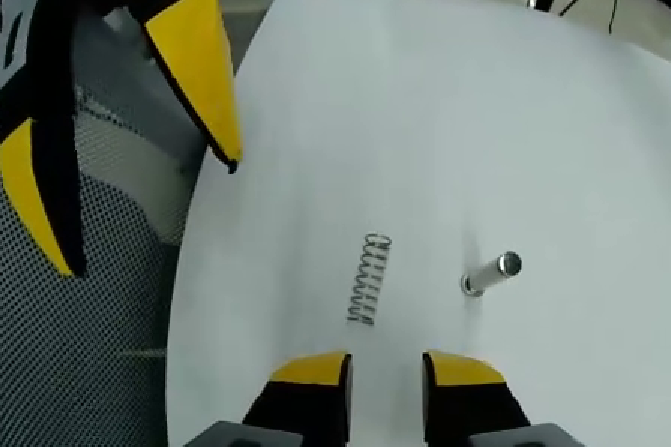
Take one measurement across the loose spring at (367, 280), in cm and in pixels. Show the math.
True span ≈ 5.5 cm
Edge pixels: (359, 323), (378, 232)
Span in pixels = sqrt((378 - 359)^2 + (323 - 232)^2) = 93 px
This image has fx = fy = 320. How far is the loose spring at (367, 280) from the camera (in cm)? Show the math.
Distance = focal length * true span / span in pixels = 320 * 5.5 / 93 = 18.9 cm
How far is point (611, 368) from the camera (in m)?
0.16
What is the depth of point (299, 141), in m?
0.22
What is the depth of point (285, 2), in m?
0.30
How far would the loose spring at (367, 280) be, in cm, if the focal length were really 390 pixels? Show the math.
Distance = focal length * true span / span in pixels = 390 * 5.5 / 93 = 23.1 cm
